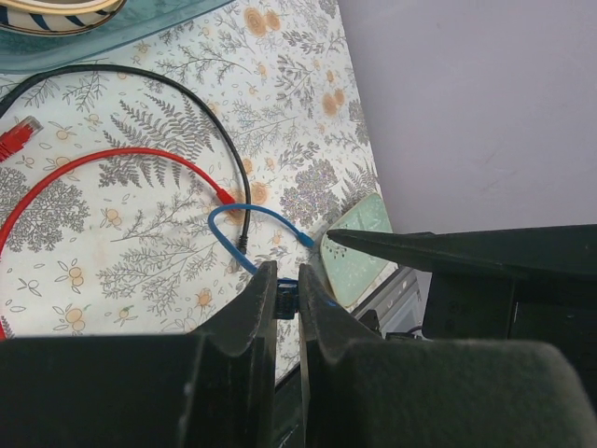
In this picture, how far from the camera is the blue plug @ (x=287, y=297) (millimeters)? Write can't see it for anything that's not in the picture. Roughly 133 mm from the viewpoint.
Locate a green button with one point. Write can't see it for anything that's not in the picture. can't see it
